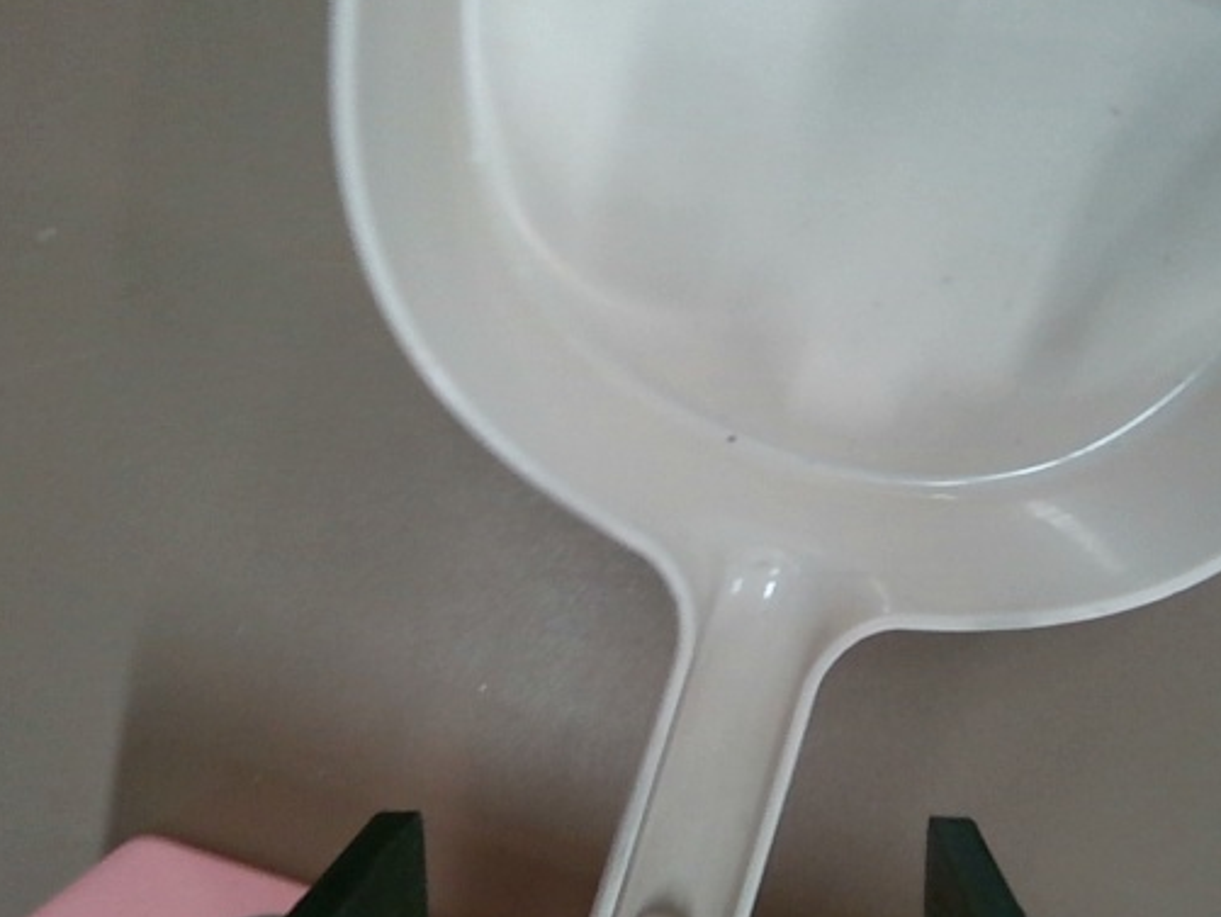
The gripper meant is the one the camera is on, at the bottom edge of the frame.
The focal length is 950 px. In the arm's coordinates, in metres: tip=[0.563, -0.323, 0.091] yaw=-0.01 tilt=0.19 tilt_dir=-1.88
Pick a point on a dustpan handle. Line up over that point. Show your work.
Dustpan handle: pixel (721, 733)
Spot straight below the gripper: (691, 783)
Offset right in the image ≈ 0.006 m
Offset up in the image ≈ 0.010 m
Image right, in the arm's axes = (cos(yaw), sin(yaw)) = (cos(-0.01), sin(-0.01)) = (1.000, -0.010)
Image up, in the arm's axes = (-sin(yaw), cos(yaw)) = (0.010, 1.000)
Move = offset right * image right + offset up * image up = 0.006 * (1.000, -0.010) + 0.010 * (0.010, 1.000) = (0.006, 0.010) m
Goal = tip + move = (0.563, -0.323) + (0.006, 0.010) = (0.569, -0.313) m
Distance to move = sqrt(0.006^2 + 0.010^2) = 0.012 m
Lined up to begin with (within 0.02 m)? 0.012 < 0.02, so yes
